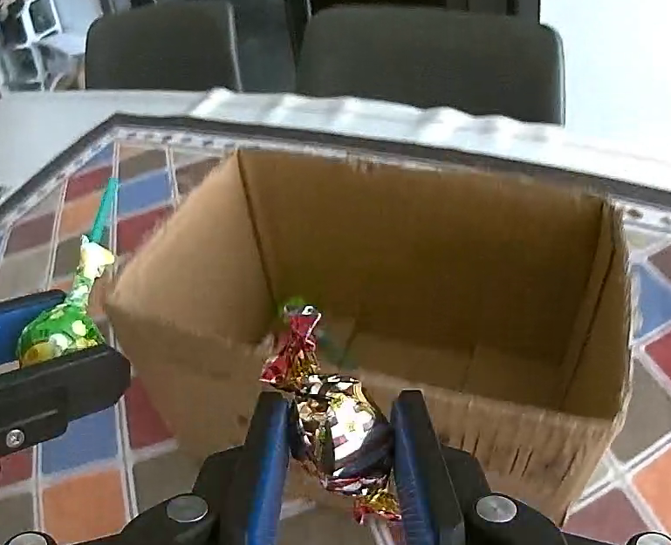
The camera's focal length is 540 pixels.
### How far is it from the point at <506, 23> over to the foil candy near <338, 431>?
Straight line: 25.9 inches.

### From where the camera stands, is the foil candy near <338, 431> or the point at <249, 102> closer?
The foil candy near <338, 431> is nearer.

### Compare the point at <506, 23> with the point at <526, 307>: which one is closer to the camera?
The point at <526, 307> is closer to the camera.

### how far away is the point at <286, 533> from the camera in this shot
I'd say 11.8 inches.

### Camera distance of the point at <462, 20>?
Maybe 25.0 inches.

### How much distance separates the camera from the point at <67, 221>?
22.9 inches or so.

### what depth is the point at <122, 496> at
Looks like 12.8 inches.

